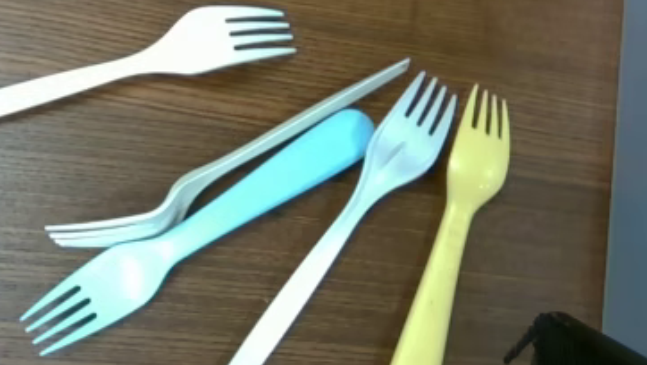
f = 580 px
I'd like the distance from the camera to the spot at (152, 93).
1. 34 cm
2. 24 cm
2
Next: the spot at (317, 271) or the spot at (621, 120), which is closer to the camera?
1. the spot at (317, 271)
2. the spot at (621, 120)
1
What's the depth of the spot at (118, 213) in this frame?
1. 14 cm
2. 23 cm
2
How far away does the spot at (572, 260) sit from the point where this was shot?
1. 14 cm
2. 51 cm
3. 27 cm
3
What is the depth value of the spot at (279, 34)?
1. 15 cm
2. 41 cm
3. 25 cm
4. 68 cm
3
